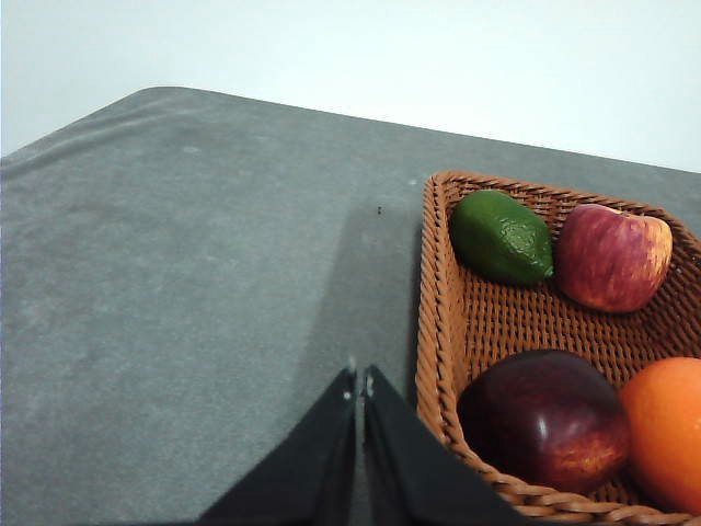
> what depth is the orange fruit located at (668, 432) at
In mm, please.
203 mm
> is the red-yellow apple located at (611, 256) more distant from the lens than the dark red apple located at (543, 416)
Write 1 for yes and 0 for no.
1
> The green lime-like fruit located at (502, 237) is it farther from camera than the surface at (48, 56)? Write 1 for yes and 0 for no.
0
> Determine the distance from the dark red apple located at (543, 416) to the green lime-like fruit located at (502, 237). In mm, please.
169 mm
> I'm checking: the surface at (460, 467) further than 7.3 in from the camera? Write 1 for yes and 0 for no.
0
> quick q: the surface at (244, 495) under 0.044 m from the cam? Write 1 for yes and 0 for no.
0
